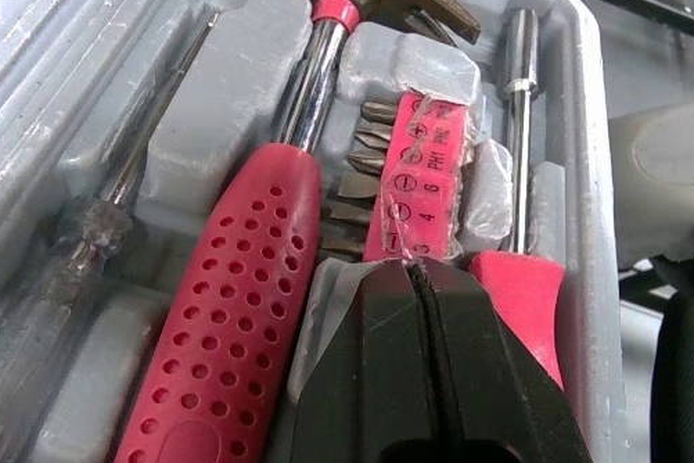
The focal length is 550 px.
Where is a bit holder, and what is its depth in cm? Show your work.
Position in the image: (421, 175)
Edges: (382, 173), (459, 190)
Size in pixels = sqrt((459 - 382)**2 + (190 - 173)**2) = 79 px
Actual size ~ 1.8 cm
Depth = focal length * actual size / size in pixels = 550 * 1.8 / 79 = 12.5 cm
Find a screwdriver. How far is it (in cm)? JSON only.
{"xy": [97, 223], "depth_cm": 9.6}
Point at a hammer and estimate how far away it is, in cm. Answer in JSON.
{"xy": [241, 280], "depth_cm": 10.2}
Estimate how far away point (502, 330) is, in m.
0.071
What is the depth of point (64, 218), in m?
0.099
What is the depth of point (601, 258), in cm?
12.1
